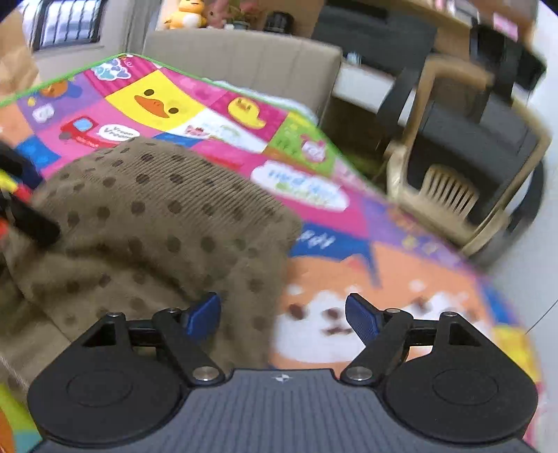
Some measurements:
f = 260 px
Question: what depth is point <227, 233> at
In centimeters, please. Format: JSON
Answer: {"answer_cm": 16.7}

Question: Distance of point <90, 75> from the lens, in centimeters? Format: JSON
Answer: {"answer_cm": 37.4}

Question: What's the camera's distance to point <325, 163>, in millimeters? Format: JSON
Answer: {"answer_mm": 705}

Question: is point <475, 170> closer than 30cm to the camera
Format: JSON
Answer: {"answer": false}

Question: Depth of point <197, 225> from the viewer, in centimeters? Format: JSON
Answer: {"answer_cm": 15.9}

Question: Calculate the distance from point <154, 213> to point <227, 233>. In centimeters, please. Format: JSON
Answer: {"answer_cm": 5.0}

